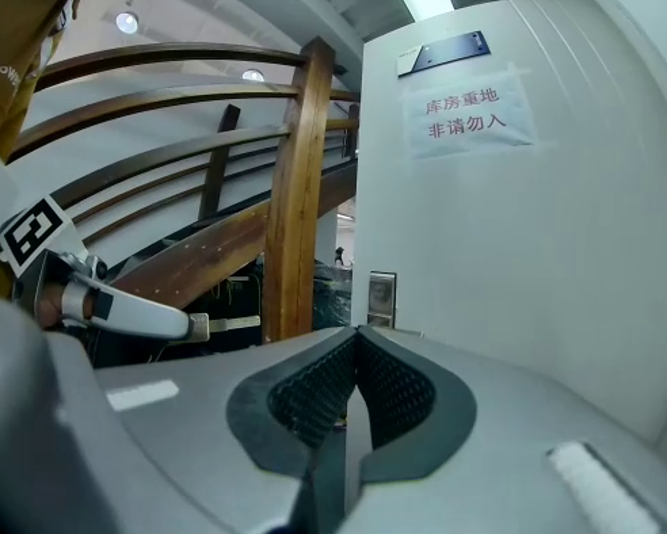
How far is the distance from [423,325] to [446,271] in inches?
5.39

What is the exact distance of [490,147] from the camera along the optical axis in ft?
1.06

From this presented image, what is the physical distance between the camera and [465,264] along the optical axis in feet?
1.25

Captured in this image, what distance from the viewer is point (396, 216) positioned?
18.81 inches

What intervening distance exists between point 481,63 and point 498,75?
6.6cm

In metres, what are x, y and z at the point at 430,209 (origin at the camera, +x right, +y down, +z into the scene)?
(0.223, -0.129, 0.423)

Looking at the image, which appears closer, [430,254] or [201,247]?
[430,254]

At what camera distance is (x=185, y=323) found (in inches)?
6.03

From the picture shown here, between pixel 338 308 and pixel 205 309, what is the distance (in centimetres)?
80.3

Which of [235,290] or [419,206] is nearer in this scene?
[419,206]

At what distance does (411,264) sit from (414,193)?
0.18 m

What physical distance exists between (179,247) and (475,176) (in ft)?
2.90

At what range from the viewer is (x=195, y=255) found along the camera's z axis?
66.4 centimetres

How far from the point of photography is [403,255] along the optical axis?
1.546 feet

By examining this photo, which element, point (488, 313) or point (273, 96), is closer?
point (488, 313)

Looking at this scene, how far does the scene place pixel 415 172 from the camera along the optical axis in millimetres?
440

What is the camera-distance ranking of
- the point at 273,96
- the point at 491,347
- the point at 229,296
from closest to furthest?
the point at 491,347, the point at 273,96, the point at 229,296

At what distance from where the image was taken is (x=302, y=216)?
81.0 centimetres

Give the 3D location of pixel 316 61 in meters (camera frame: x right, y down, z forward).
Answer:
(-0.122, -1.025, 0.731)

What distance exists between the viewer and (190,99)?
463 millimetres

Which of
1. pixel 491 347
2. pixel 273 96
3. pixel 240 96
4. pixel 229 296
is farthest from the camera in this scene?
pixel 229 296

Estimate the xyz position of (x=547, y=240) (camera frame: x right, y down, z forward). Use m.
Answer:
(0.409, -0.034, 0.271)

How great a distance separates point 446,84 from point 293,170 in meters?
0.61
